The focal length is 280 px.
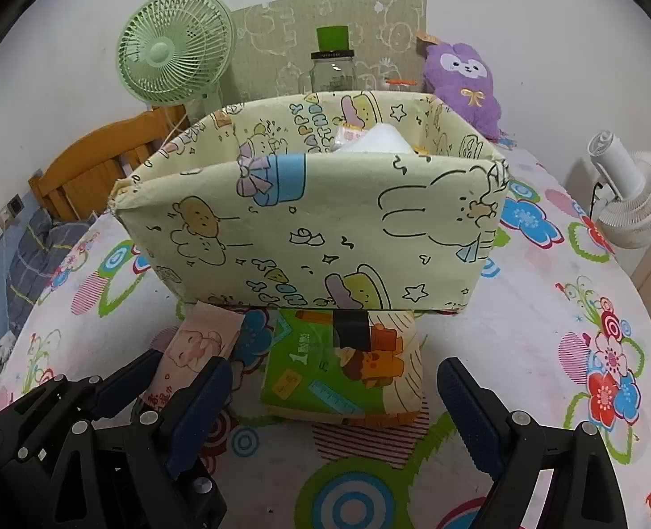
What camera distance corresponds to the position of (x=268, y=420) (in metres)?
0.121

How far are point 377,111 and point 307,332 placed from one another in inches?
7.27

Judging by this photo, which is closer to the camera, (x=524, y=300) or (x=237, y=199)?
(x=237, y=199)

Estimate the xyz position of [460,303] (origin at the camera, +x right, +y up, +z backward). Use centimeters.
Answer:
(7.7, -2.1, -14.2)

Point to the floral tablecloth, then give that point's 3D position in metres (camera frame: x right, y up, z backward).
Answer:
(537,336), at (0.135, -0.043, -0.132)

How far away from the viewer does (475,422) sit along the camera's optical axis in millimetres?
69

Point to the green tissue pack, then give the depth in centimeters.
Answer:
[336, 372], 11.5 centimeters

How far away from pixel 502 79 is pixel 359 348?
0.647 metres

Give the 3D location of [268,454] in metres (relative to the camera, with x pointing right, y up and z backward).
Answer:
(-0.029, -0.091, -0.108)

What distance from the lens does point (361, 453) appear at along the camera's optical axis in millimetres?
105

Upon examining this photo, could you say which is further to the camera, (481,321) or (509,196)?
(509,196)

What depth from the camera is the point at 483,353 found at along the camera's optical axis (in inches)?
5.21

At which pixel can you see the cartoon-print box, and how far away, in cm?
[319, 229], 11.7 cm

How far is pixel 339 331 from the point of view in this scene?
128 millimetres

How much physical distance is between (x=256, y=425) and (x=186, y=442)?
63mm

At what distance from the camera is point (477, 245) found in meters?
0.113

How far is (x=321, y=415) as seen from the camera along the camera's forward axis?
0.104m

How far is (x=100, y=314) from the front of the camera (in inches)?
7.27

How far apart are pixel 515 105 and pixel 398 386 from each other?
66.9cm

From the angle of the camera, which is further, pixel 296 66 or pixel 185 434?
pixel 296 66
